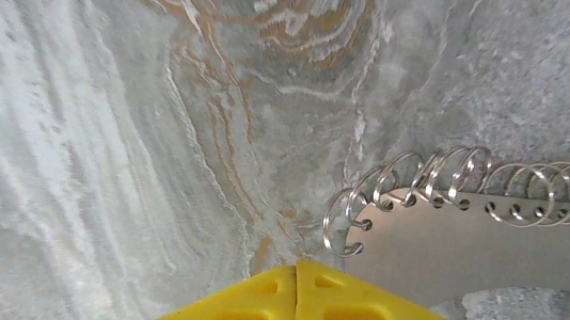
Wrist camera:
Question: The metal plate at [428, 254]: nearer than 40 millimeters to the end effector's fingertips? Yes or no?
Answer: no

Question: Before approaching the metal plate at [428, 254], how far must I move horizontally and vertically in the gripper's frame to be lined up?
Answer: 48 millimeters to the right, 32 millimeters down

